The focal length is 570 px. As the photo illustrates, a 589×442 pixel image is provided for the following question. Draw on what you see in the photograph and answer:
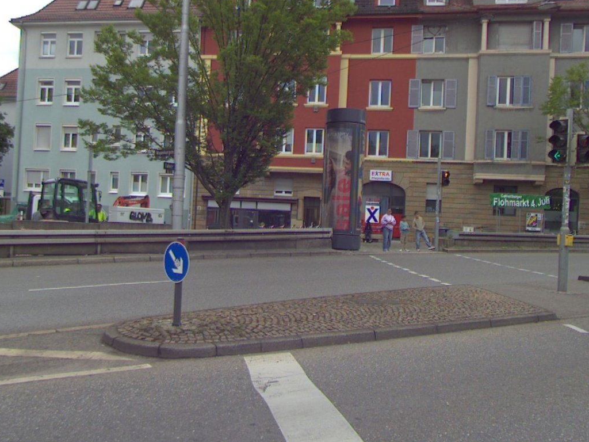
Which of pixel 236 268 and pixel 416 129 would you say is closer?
pixel 236 268

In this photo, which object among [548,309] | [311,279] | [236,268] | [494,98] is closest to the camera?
[548,309]

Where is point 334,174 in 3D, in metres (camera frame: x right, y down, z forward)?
(1.36, -1.58, 20.09)

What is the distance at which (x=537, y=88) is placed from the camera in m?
36.4

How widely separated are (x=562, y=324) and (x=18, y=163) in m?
40.6

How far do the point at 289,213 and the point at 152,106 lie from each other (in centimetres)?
2172

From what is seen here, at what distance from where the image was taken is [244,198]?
127 feet

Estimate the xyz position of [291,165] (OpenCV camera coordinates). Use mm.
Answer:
(-269, -3527, 37676)

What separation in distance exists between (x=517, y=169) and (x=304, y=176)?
43.1 ft

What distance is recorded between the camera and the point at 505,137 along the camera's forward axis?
41.4 metres

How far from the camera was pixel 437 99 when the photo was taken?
124 ft

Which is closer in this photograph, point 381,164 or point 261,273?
point 261,273

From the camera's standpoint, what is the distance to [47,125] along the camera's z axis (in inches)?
1578

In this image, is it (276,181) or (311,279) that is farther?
(276,181)

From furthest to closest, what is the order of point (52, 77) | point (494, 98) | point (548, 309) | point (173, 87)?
1. point (52, 77)
2. point (494, 98)
3. point (173, 87)
4. point (548, 309)

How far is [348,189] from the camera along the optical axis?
20210mm

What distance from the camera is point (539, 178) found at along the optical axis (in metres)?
36.9

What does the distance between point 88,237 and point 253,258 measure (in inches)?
167

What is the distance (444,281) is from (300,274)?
2.90m

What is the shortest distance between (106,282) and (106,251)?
4123 mm

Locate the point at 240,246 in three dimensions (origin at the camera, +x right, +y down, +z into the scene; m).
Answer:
(-1.63, 0.71, 16.73)

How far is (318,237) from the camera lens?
18.9 metres

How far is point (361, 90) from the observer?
3809 cm
